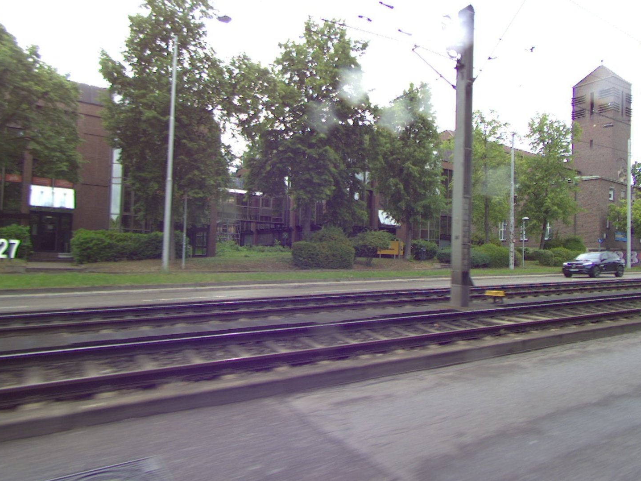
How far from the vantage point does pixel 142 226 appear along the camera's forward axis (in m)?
28.5

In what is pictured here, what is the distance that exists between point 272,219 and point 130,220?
715 inches

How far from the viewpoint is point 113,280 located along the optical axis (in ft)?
53.7

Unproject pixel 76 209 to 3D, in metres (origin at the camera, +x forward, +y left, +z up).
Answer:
(27.59, 15.92, 1.91)

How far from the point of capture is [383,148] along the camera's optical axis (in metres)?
31.8

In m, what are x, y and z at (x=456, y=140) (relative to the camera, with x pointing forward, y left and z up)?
(11.40, -3.43, 2.44)

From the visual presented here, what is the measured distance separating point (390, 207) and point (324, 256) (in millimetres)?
7311

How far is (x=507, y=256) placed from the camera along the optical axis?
3362 cm

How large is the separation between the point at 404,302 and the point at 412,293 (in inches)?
127

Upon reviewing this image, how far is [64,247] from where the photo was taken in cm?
2684

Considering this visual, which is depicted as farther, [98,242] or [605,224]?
[605,224]

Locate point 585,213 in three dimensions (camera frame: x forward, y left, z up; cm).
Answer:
(5216, -3008, 291)

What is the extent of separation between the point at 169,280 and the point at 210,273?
2.24 metres

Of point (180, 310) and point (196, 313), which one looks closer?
point (196, 313)

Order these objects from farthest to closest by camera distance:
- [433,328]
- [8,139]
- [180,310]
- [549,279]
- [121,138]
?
[121,138] > [8,139] > [549,279] > [180,310] > [433,328]

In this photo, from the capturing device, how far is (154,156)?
22.6 metres

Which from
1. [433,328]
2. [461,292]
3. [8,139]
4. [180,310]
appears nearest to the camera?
[433,328]

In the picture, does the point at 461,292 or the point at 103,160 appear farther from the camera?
the point at 103,160

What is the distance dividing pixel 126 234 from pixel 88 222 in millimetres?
3134

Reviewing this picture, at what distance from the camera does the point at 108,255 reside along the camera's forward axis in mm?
23743

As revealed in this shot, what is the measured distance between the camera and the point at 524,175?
44303 millimetres

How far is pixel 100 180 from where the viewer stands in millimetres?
28463

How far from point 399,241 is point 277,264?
42.3 ft
